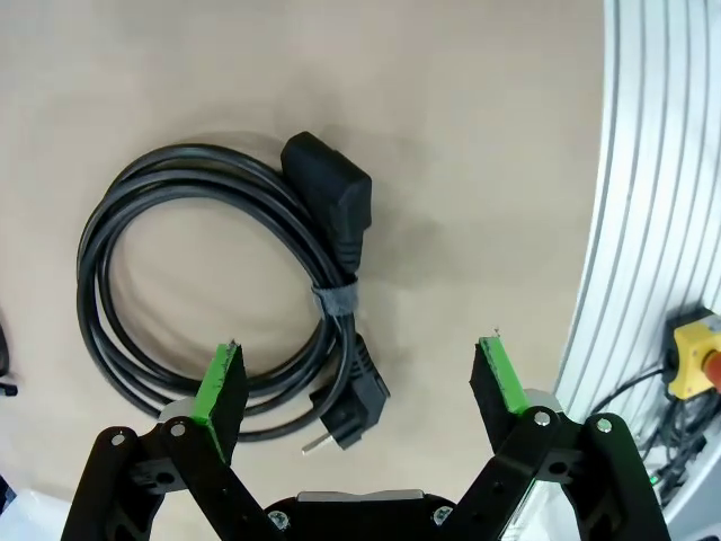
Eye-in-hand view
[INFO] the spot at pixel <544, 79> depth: 152 millimeters
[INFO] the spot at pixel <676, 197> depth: 312 millimeters
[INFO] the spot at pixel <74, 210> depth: 183 millimeters
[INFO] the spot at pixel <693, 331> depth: 339 millimeters
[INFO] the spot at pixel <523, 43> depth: 146 millimeters
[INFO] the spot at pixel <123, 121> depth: 163 millimeters
